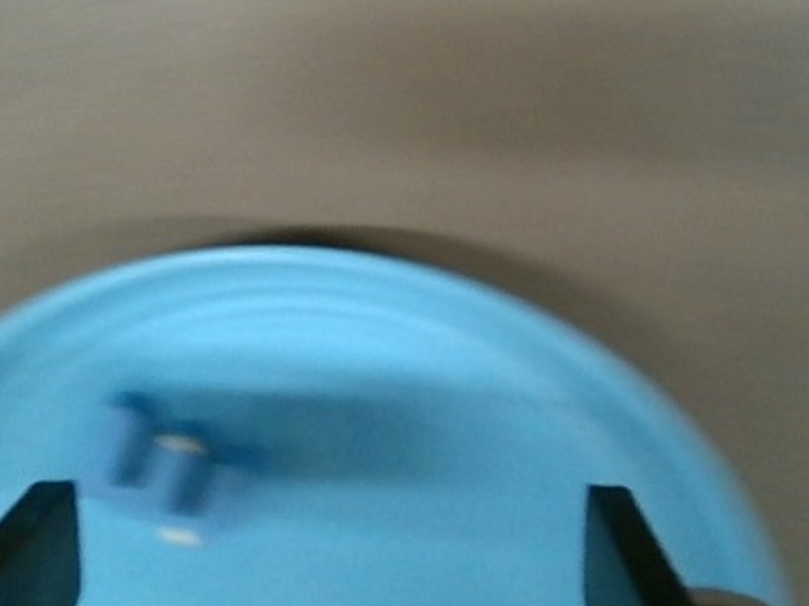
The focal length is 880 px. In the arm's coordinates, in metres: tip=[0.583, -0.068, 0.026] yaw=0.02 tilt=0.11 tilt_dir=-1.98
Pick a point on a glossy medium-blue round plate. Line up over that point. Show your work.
Glossy medium-blue round plate: pixel (336, 453)
Going straight down, the gripper lands at: (345, 461)
Gap right in the image ≈ -0.002 m
Gap up in the image ≈ 0.002 m
Image right, in the arm's axes = (cos(yaw), sin(yaw)) = (cos(0.02), sin(0.02)) = (1.000, 0.020)
Image up, in the arm's axes = (-sin(yaw), cos(yaw)) = (-0.020, 1.000)
Move = gap right * image right + gap up * image up = -0.002 * (1.000, 0.020) + 0.002 * (-0.020, 1.000) = (-0.002, 0.002) m
Target = tip + move = (0.583, -0.068) + (-0.002, 0.002) = (0.581, -0.066) m
Distance to move = sqrt((-0.002)^2 + 0.002^2) = 0.003 m
Already lined up (within 0.02 m)? 0.003 < 0.02, so yes
